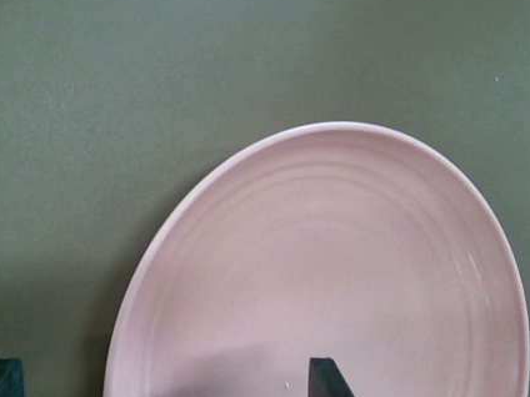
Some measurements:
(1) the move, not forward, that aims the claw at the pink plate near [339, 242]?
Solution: 7.3 centimeters right; 3.2 centimeters up
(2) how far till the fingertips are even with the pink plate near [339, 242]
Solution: 5.4 centimeters
